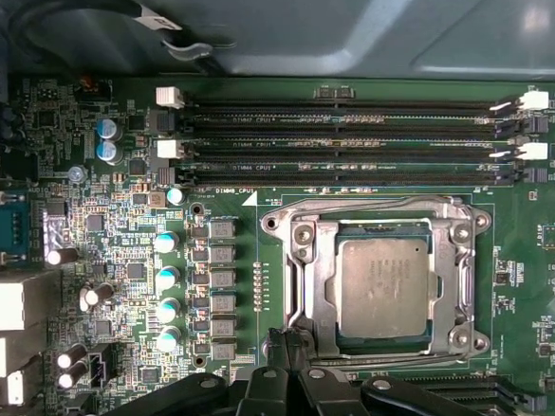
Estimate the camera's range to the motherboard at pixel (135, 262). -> 16.1 centimetres.
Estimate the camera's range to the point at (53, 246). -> 15.8 centimetres.
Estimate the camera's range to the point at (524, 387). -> 17.7 centimetres.
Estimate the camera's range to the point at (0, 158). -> 13.3 centimetres.
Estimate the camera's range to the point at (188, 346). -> 16.3 centimetres.
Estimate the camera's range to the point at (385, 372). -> 16.9 centimetres.
